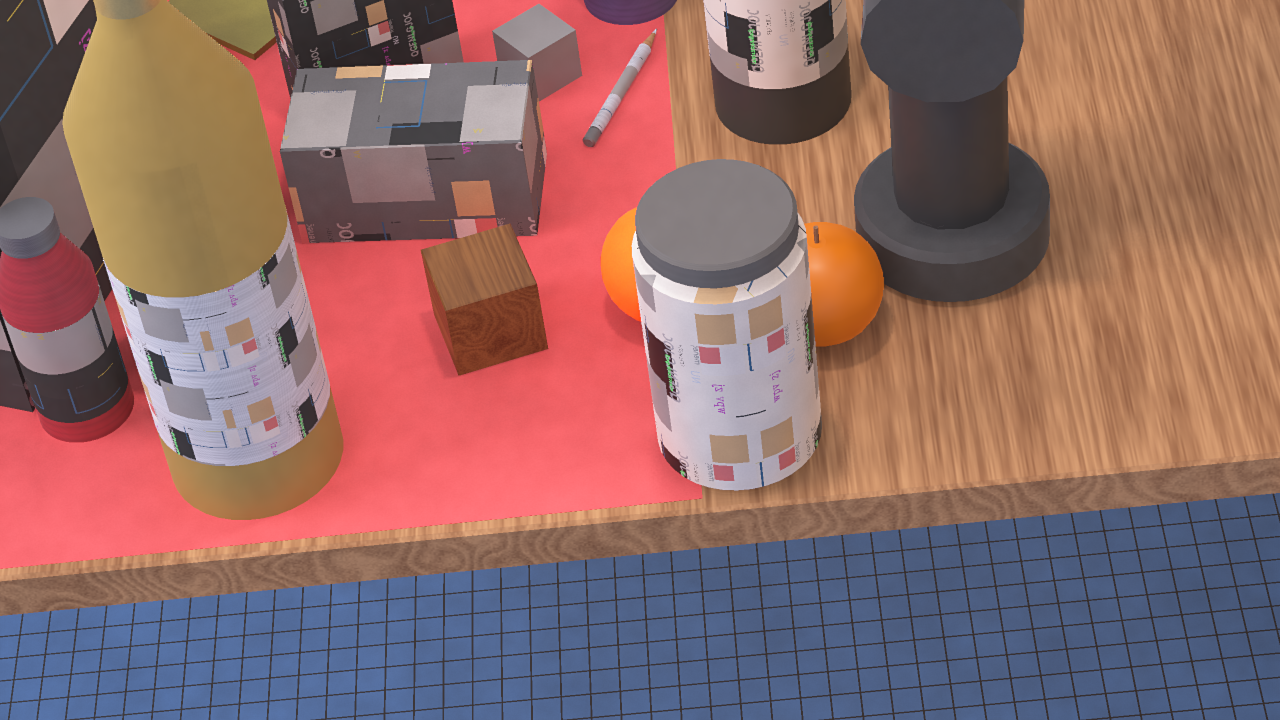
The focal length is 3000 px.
I want to know how far the box at <414, 151> is from the camera.
Around 1.57 meters.

The pen at <618, 91> — depth?
Around 1.67 meters.

Find the depth of the spot at pixel <36, 342>.
Around 1.48 meters.

Depth to the bottle at <60, 326>, please.
Around 1.48 meters.

For this image, determine the depth of the cube at <541, 47>.
Around 1.67 meters.

Tell me the distance between the camera and the spot at pixel <742, 399>.
Around 1.41 meters.

